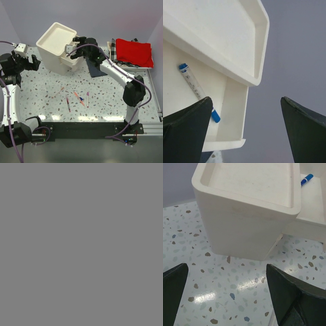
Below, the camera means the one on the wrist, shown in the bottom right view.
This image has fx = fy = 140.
**Question:** Is the blue-capped pen near (306, 179) still farther away than 500 millimeters along the line the tool tip is pointing?
**Answer:** No.

**Question:** gripper to the blue-capped pen near (306, 179): go left or go right?
**Answer:** Right.

